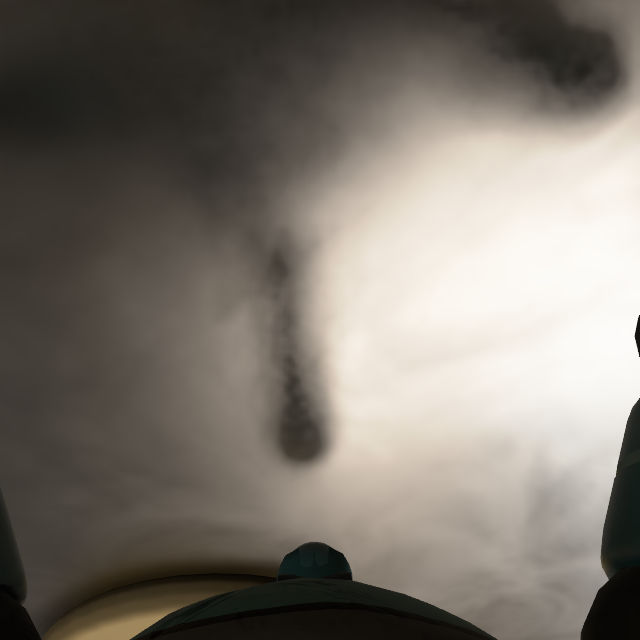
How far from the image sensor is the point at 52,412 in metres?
0.167

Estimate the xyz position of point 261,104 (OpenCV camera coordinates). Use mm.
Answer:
(-12, -44, 115)

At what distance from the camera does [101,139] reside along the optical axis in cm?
11.8

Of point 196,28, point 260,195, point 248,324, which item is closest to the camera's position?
point 196,28

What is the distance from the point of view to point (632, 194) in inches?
5.11

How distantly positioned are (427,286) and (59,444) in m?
0.122

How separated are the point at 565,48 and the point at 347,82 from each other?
0.140ft

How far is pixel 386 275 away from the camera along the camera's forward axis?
141 millimetres

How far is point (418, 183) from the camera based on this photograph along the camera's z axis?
0.415 feet

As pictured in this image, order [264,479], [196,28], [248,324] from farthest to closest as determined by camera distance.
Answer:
[264,479] > [248,324] > [196,28]

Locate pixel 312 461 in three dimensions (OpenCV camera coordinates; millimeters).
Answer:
(-2, 46, 184)

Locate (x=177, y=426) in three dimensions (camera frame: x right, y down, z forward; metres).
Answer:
(-0.043, 0.032, 0.172)

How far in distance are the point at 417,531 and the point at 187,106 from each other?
168 mm

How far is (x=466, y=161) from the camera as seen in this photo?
12.4 cm

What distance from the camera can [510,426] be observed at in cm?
17.7

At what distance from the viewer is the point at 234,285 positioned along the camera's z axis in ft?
0.464

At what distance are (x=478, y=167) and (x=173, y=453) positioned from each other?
4.88 inches

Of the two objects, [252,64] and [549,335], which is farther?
[549,335]

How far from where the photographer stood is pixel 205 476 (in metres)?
0.187

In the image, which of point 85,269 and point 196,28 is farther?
point 85,269

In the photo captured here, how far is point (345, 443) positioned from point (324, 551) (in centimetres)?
3.2

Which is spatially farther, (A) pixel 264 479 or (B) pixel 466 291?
(A) pixel 264 479

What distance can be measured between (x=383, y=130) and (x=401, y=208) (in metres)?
0.019
